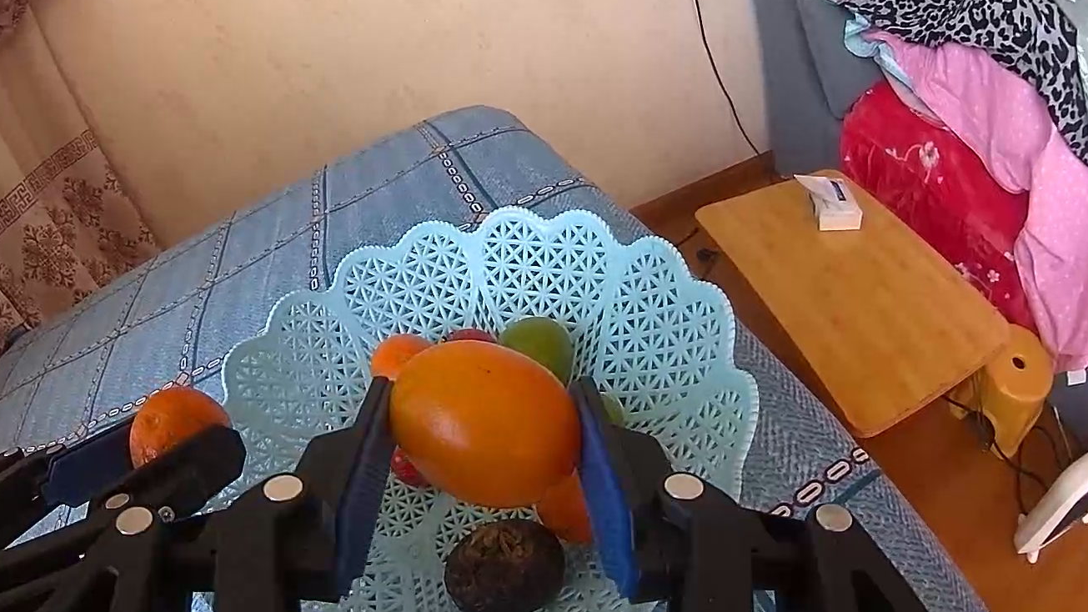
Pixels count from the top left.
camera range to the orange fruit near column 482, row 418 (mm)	99
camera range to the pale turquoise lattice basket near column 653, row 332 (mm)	198
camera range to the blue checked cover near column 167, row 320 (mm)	405
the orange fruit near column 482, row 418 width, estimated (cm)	4.2
